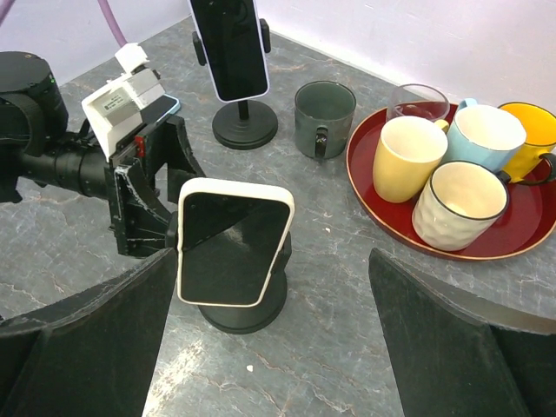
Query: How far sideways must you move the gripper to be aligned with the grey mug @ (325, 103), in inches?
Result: right 3.2 inches
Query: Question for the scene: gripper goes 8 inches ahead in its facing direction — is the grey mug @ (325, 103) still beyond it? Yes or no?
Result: yes
